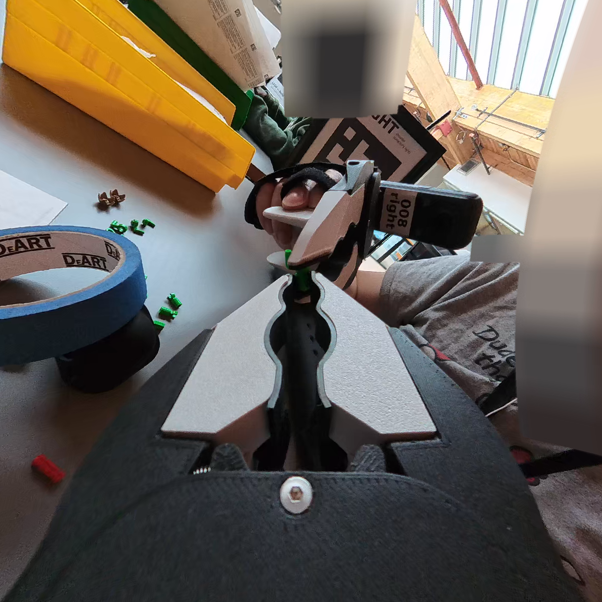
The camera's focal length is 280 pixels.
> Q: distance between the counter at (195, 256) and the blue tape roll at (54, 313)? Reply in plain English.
That's roughly 21.5 cm.
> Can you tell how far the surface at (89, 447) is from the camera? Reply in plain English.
15.2 cm, roughly.
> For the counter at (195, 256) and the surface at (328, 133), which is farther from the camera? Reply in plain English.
The more distant is the surface at (328, 133).
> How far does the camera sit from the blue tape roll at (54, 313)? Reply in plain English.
12.1 cm or so.
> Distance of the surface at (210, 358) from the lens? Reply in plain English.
Roughly 8.5 cm from the viewpoint.
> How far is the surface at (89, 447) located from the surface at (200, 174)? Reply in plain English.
I get 41.0 cm.
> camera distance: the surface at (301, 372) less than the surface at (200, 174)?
yes
